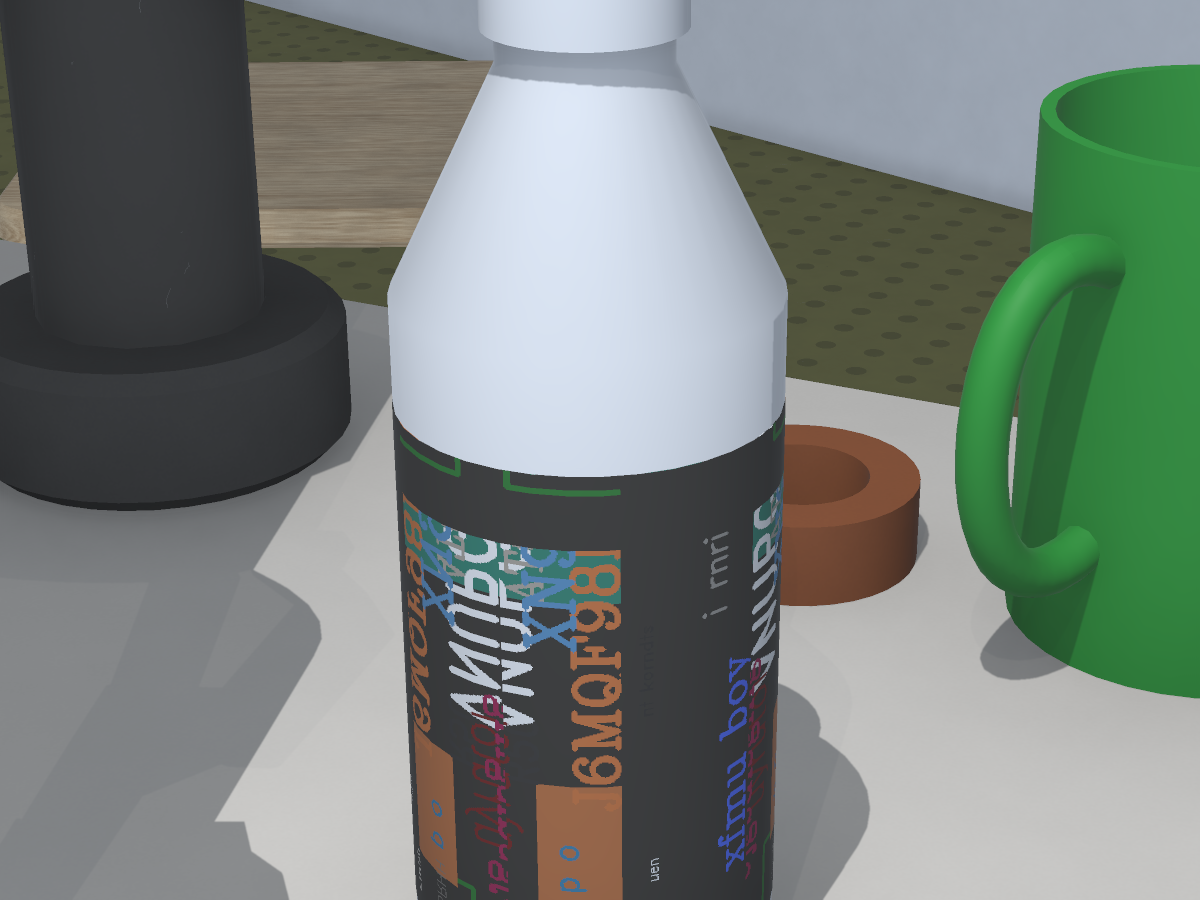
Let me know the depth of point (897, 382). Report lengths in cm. 257.8 cm
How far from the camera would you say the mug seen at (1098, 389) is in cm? 45.5 cm
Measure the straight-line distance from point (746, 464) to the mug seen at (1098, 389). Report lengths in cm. 14.1 cm
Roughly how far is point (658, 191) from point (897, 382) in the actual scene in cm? 228.0 cm
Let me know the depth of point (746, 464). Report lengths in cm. 33.6 cm
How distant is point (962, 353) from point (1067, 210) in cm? 222.7 cm
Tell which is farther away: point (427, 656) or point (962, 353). point (962, 353)
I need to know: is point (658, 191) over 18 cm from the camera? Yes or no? yes
